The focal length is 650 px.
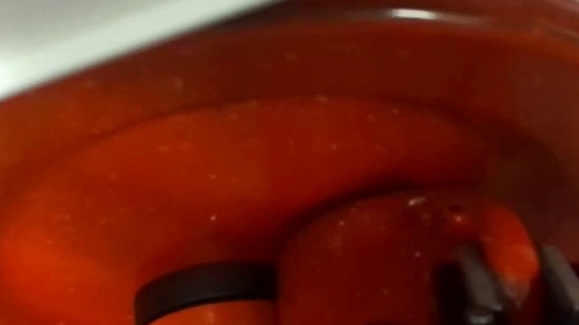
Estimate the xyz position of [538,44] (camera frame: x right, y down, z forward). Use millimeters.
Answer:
(48, -23, 123)

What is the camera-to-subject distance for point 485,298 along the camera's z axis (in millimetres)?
130

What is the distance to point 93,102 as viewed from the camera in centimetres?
13.5

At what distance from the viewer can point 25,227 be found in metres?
0.185

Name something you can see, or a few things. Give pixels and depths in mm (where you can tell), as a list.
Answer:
- red plate (242, 158): 165 mm
- black band (207, 288)
- red cup (367, 272): 170 mm

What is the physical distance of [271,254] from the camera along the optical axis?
0.680 feet

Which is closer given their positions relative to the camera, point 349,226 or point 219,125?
point 219,125

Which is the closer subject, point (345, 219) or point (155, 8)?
point (155, 8)

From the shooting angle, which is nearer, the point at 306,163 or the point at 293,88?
the point at 293,88

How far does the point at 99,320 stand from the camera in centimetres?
24.1

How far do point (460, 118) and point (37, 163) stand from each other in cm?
9.6

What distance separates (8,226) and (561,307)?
140mm

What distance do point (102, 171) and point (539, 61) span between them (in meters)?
0.105

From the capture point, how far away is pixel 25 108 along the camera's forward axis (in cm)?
13.4

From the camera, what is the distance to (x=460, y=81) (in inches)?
5.23

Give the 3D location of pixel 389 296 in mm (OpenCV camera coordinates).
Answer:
(26, 34, 164)

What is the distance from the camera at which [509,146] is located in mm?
161

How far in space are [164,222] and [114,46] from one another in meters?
0.105
